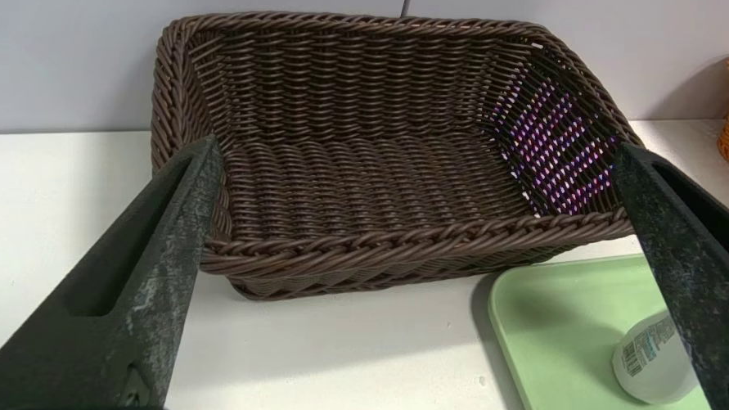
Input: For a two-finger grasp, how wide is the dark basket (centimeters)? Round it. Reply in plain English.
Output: The dark basket has a width of 19 cm.
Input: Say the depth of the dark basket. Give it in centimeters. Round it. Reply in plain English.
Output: The distance from the camera to the dark basket is 43 cm.
